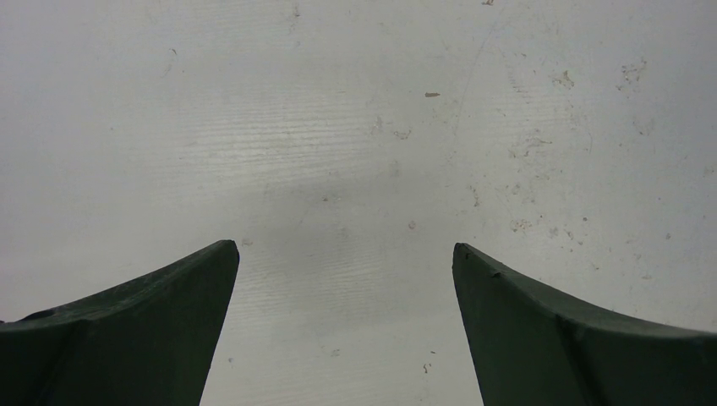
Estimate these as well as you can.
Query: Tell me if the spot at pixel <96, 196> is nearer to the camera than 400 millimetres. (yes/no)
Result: yes
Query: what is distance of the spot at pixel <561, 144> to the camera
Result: That's 32.6 centimetres.
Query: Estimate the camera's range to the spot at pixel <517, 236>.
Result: It's about 32.7 centimetres away.
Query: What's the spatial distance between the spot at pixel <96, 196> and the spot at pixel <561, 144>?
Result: Approximately 38.6 centimetres.
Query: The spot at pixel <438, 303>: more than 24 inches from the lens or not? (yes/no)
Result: no
